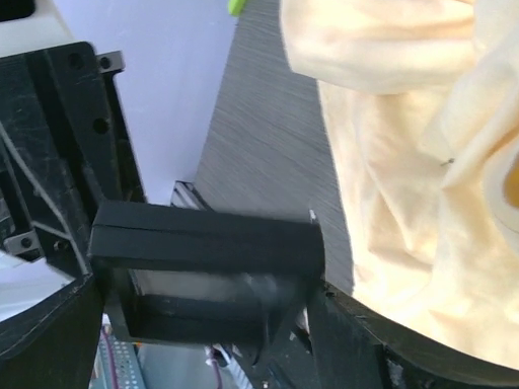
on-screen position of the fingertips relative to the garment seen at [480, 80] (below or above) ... below
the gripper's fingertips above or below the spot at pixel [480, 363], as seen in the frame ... above
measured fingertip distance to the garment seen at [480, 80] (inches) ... 6.4
